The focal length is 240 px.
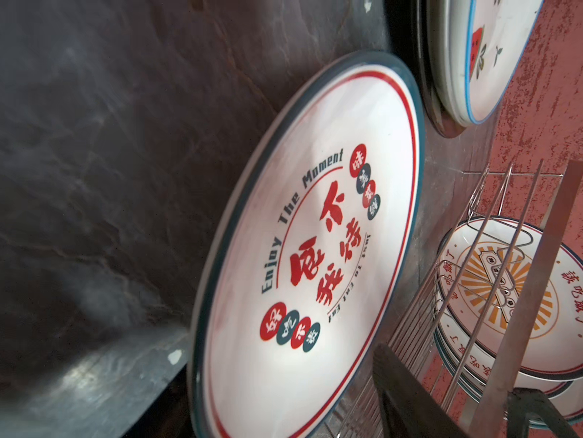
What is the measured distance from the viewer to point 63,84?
0.061m

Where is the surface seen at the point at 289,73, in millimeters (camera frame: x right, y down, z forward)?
(-1, -58, 105)

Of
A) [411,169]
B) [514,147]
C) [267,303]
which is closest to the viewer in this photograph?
[267,303]

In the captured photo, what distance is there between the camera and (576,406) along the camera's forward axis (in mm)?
297

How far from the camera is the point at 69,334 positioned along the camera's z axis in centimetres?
7.7

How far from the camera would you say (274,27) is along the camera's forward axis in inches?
3.70

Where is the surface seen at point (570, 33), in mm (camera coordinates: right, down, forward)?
(397, -246, 345)

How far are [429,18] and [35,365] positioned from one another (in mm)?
199

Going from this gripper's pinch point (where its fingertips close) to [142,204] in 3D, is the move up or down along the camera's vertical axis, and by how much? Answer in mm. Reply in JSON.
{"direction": "up", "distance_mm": 55}

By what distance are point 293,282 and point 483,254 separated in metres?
0.319

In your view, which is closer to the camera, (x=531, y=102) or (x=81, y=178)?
(x=81, y=178)

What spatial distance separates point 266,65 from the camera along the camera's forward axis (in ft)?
0.316

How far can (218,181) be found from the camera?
96 mm

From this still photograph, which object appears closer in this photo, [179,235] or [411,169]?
[179,235]

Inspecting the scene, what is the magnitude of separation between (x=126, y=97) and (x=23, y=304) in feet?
0.195

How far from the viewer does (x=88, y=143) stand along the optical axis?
0.067 metres

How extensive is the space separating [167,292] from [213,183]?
0.043 meters

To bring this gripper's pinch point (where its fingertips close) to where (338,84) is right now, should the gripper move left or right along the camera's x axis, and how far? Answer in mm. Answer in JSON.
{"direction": "right", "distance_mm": 19}

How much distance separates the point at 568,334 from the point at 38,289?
43.9 centimetres

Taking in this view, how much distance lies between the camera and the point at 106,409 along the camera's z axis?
3.60 inches

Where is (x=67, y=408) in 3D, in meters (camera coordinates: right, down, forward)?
(-0.074, 0.059, 0.082)

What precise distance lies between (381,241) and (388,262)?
22 mm

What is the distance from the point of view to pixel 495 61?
20.7 cm

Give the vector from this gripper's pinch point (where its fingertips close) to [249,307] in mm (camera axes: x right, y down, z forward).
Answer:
(-18, -15, 10)

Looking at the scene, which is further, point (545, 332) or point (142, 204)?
point (545, 332)

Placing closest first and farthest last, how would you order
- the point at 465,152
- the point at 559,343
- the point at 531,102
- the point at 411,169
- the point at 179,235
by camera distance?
1. the point at 179,235
2. the point at 411,169
3. the point at 559,343
4. the point at 465,152
5. the point at 531,102

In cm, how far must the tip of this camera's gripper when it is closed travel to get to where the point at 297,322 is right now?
4.7
